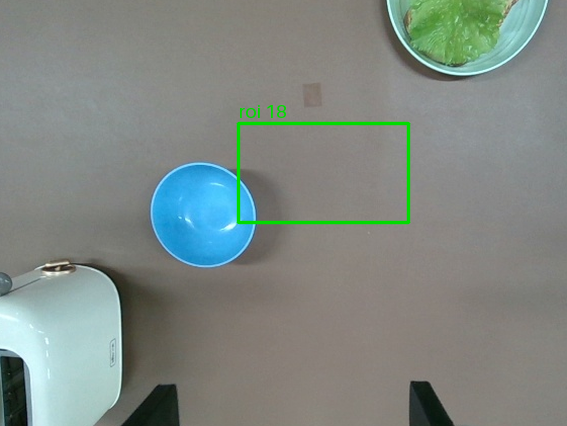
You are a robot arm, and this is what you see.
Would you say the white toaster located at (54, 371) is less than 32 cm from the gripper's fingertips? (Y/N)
N.

